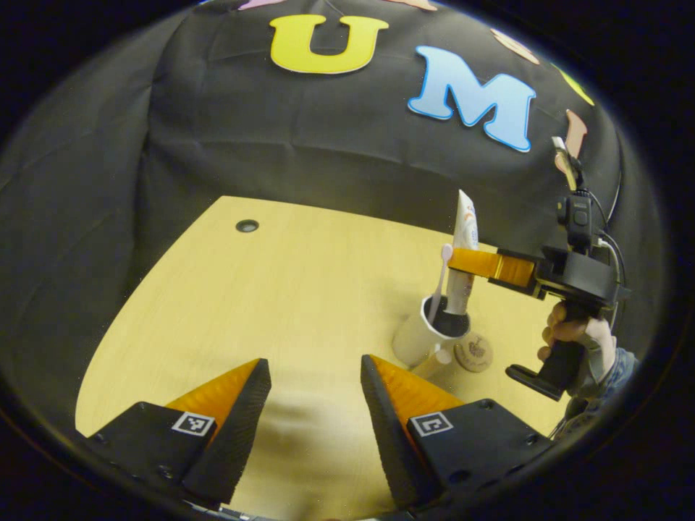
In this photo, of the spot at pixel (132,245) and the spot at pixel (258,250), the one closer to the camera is the spot at pixel (258,250).
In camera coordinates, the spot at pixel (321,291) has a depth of 0.424 metres.
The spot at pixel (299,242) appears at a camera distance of 0.529 metres.
